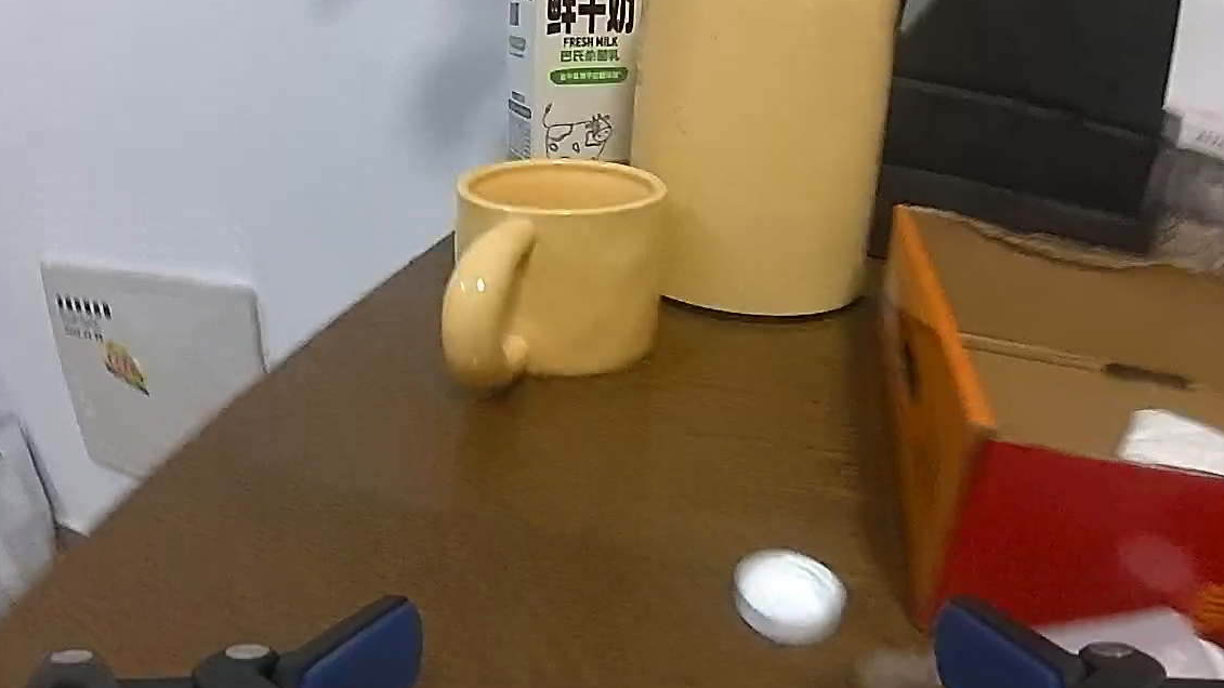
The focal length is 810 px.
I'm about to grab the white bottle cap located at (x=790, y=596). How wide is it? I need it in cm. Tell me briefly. Probably around 3.3 centimetres.
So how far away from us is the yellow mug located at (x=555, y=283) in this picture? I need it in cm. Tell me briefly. The depth is 33.4 centimetres.
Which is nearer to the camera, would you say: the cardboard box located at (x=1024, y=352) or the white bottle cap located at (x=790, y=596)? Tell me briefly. Going with the white bottle cap.
